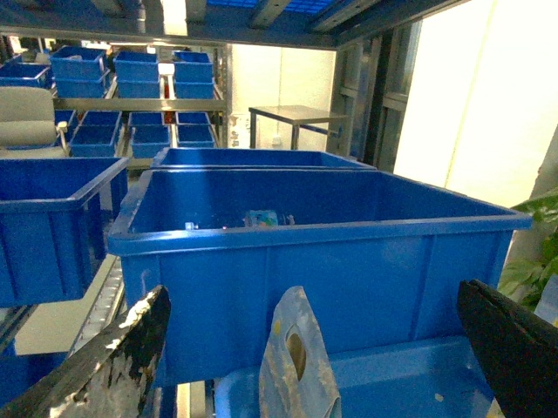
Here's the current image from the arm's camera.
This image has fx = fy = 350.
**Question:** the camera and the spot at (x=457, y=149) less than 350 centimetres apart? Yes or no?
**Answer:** Yes.

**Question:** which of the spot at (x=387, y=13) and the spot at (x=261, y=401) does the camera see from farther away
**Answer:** spot at (x=387, y=13)

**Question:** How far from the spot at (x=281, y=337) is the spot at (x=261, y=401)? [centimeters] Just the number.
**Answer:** 7.5

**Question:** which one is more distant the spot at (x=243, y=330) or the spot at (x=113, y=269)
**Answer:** spot at (x=113, y=269)

